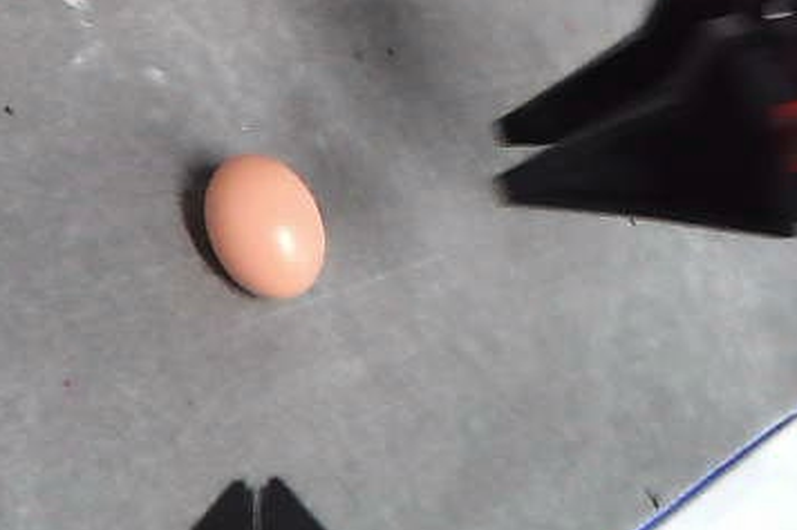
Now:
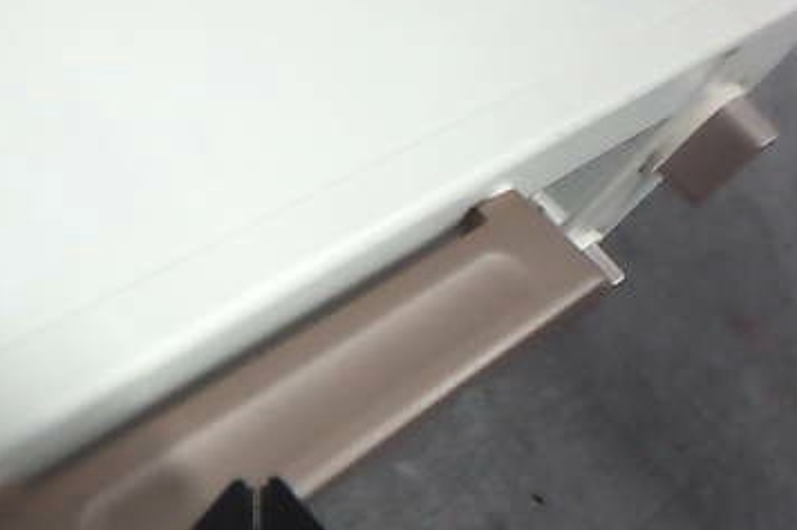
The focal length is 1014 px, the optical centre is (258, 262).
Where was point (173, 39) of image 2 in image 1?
out of view
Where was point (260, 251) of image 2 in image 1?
out of view
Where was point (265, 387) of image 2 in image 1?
out of view
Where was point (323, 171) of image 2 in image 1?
out of view
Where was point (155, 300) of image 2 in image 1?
out of view
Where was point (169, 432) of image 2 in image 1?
out of view
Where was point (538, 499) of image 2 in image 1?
[391, 52]
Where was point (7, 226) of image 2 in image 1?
out of view
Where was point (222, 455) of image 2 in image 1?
out of view
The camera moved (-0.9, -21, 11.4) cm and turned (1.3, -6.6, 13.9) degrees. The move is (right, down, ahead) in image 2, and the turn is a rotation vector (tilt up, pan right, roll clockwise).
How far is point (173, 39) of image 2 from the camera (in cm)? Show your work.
In image 1: out of view, so can't triangulate
Depth ≈ 18.9 cm
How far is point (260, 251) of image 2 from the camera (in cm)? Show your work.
In image 1: out of view, so can't triangulate
Depth ≈ 16.7 cm
